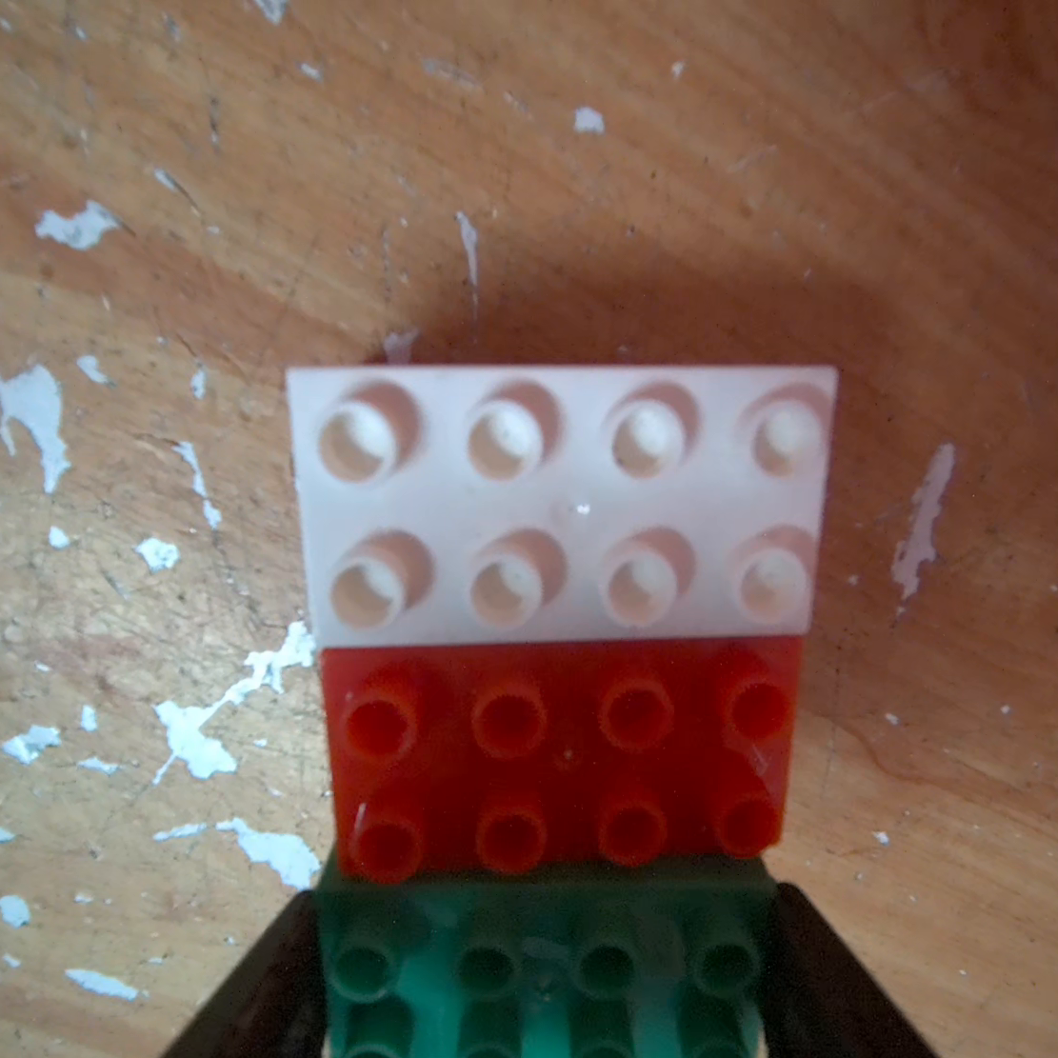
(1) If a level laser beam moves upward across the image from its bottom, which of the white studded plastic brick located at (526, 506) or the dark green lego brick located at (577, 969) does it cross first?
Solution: the dark green lego brick
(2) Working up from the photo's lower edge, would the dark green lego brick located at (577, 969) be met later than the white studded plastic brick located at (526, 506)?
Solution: no
